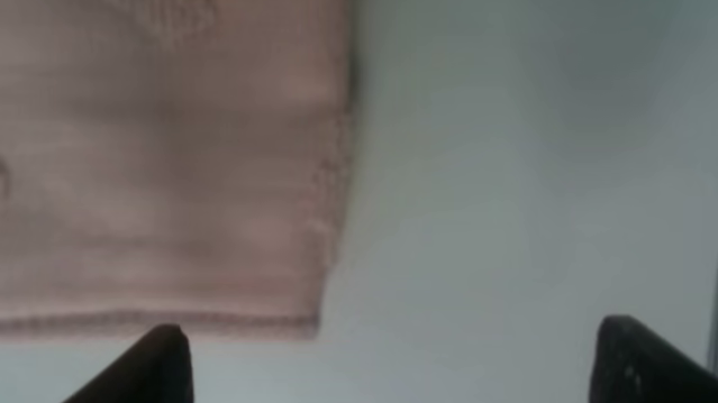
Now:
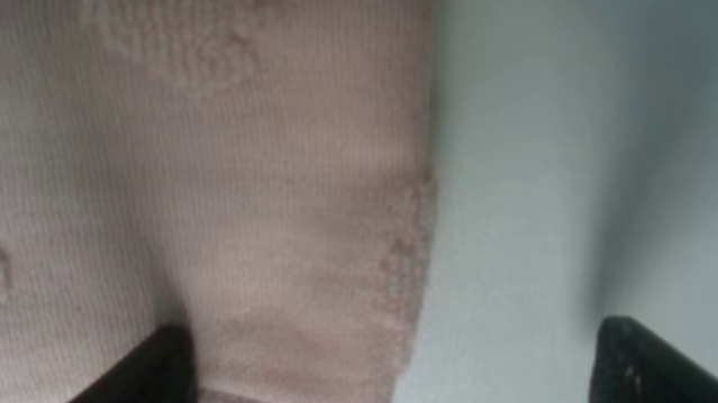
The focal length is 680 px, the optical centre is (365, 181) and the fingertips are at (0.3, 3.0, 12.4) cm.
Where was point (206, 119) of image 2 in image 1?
[176, 57]
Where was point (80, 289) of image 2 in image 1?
[66, 203]
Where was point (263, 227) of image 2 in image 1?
[218, 151]
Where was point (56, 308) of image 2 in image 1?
[46, 220]
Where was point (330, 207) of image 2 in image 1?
[272, 133]
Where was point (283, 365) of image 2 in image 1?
[232, 272]
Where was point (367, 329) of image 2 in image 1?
[303, 234]
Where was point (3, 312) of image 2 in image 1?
[1, 222]
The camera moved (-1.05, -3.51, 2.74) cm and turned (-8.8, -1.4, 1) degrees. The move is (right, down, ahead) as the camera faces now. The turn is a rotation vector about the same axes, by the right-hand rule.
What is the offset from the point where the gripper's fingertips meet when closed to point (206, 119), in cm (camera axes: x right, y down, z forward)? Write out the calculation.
In image 1: (176, 57)
Lens distortion: small
Without the rotation = (176, 57) rotated by (8.8, 1.4, -1) degrees = (183, -50)
Disparity in y = -50 − 119 = -169 px
Pixels from centre = -50 − 181 = -231 px
Depth = (focal length × move down − pixels from centre × move ahead) ÷ disparity = (680 × (-3.51) − (-231) × 2.74) ÷ (-169) = (-2386.8 − (-632.94)) ÷ (-169) = -1753.86 ÷ (-169) = 10.4 cm
Right of the camera = (x − centre x) × depth ÷ focal length = (206 − 365) × 10.4 ÷ 680 = -2.4 cm
Down from the camera = (y − centre y) × depth ÷ focal length = (119 − 181) × 10.4 ÷ 680 = -0.9 cm
Offset = (right, down, depth) − fingertips = (-2.4, -0.9, 10.4) − (0.3, 3.0, 12.4) = (-2.7, -3.9, -2.0) cm
Between the fingers? no
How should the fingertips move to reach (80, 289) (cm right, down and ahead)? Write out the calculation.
In image 1: (66, 203)
Lens distortion: small
Without the rotation = (66, 203) rotated by (8.8, 1.4, -1) degrees = (83, 104)
Disparity in y = 104 − 289 = -185 px
Pixels from centre = 104 − 181 = -77 px
Depth = (focal length × move down − pixels from centre × move ahead) ÷ disparity = (680 × (-3.51) − (-77) × 2.74) ÷ (-185) = (-2386.8 − (-210.98)) ÷ (-185) = -2175.82 ÷ (-185) = 11.8 cm
Right of the camera = (x − centre x) × depth ÷ focal length = (80 − 365) × 11.8 ÷ 680 = -4.9 cm
Down from the camera = (y − centre y) × depth ÷ focal length = (289 − 181) × 11.8 ÷ 680 = 1.9 cm
Offset = (right, down, depth) − fingertips = (-4.9, 1.9, 11.8) − (0.3, 3.0, 12.4) = (-5.2, -1.1, -0.6) cm
Between the fingers? no
